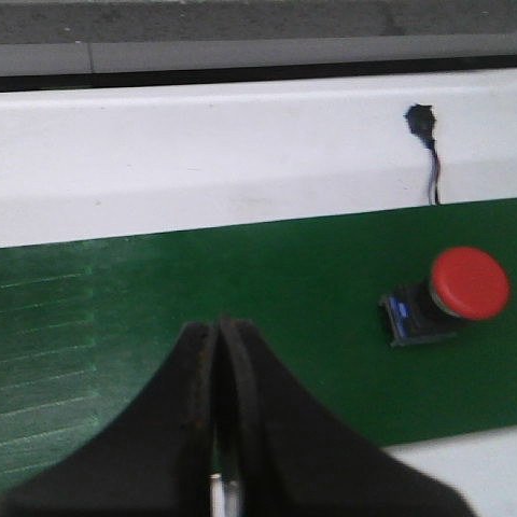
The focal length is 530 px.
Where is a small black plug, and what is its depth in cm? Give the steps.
Location: (420, 117)
Edge pixels: (416, 105), (429, 147)
Span in pixels = √((429 − 416)² + (147 − 105)²) = 44 px
Real span ≈ 4.0 cm
Depth = focal length × real span / span in pixels = 530 × 4.0 / 44 = 48.2 cm
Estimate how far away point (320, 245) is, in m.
0.343
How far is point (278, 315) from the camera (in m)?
0.321
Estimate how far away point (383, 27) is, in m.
0.443
